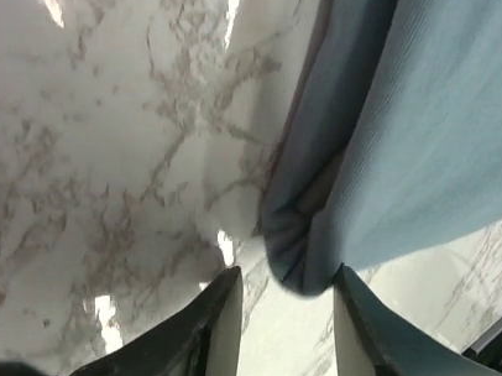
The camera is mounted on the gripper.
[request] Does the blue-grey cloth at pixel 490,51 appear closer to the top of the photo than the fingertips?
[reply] yes
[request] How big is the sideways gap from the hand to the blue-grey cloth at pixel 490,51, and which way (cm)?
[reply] 6.9 centimetres to the right
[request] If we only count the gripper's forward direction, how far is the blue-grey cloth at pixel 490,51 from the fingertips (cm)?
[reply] 6.4 centimetres
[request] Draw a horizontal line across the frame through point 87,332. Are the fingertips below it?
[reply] no
